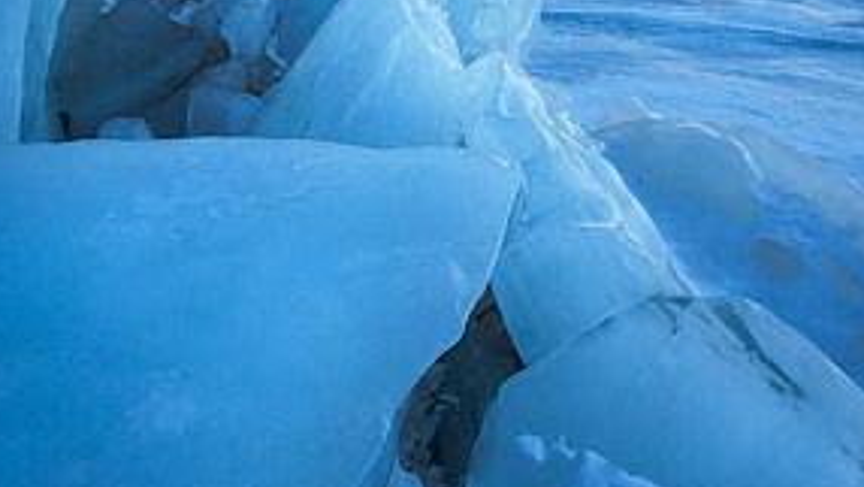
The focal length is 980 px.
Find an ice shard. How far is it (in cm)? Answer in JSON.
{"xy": [560, 216], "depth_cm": 120.8}
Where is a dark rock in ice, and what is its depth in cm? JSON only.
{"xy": [457, 406], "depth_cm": 124.4}
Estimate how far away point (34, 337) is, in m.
0.841
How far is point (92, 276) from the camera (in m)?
0.891
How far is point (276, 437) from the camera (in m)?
0.809
